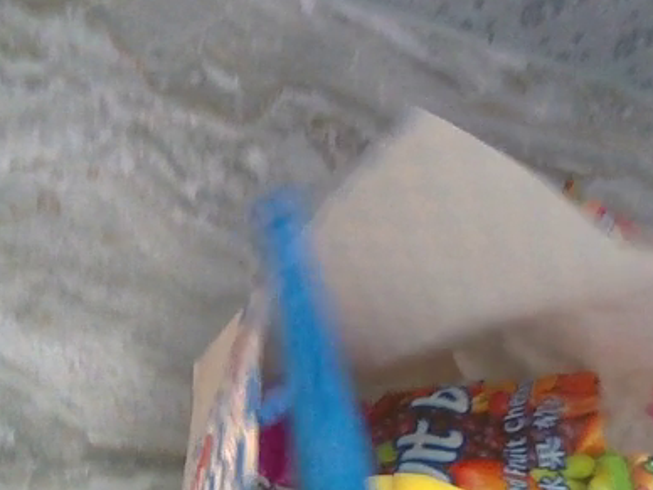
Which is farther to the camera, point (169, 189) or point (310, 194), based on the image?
point (310, 194)

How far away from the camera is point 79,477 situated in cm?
37.6

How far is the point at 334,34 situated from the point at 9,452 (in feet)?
1.266

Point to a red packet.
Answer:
(490, 426)

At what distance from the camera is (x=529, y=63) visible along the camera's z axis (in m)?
0.628

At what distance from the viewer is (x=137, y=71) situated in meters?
0.478

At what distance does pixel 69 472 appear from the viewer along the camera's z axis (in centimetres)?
37.5

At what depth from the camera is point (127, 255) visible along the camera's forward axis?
0.430m

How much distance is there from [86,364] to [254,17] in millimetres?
296

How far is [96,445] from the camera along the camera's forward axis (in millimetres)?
385

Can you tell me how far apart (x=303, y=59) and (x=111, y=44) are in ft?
0.471

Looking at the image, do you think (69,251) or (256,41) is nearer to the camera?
(69,251)

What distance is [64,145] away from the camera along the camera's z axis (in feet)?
1.448

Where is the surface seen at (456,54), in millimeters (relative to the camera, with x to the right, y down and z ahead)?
(119, -173, 597)

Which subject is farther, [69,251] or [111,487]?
[69,251]

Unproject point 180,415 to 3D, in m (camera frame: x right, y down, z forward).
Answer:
(-0.088, 0.103, 0.406)

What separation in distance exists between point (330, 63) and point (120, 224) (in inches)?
8.61

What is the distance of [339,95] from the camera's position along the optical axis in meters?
0.534
